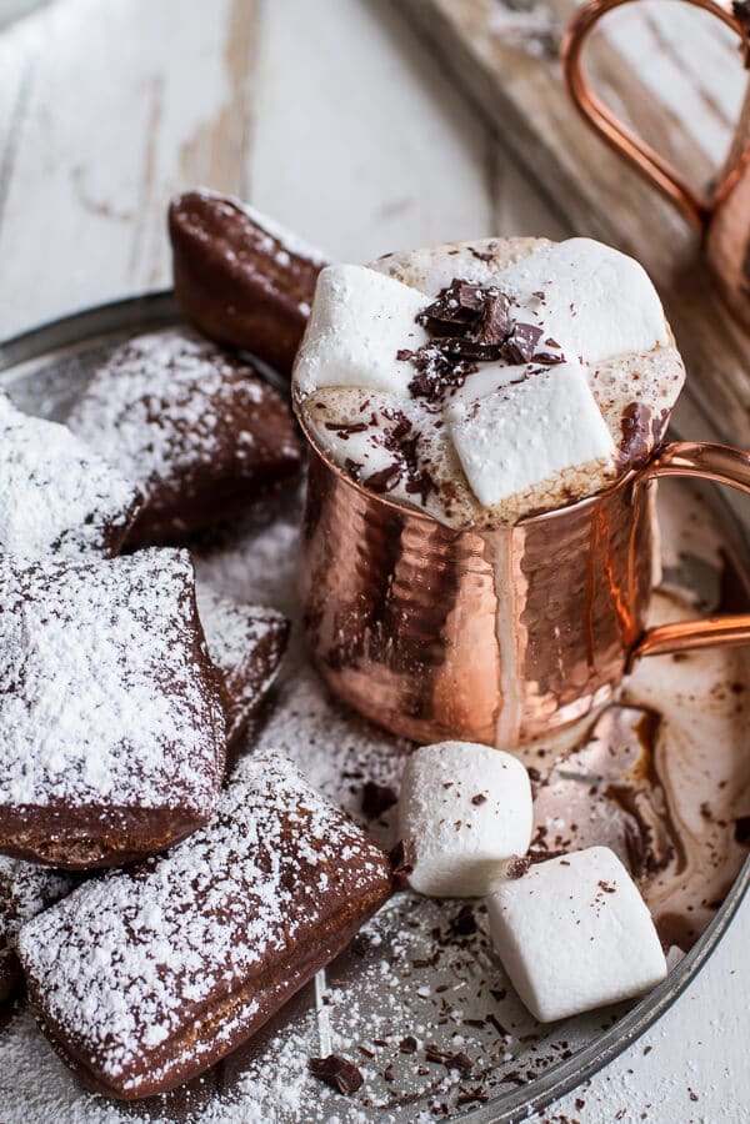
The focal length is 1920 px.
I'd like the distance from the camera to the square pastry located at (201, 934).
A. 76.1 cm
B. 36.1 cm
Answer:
B.
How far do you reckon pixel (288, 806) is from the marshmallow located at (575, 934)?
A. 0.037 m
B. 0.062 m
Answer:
B.
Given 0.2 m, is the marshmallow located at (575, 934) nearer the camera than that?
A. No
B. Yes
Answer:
A.
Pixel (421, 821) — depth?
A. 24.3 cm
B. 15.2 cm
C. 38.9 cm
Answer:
C.
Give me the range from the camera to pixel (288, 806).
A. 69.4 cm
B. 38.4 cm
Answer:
B.
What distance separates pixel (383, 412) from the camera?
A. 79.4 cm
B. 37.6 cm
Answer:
B.
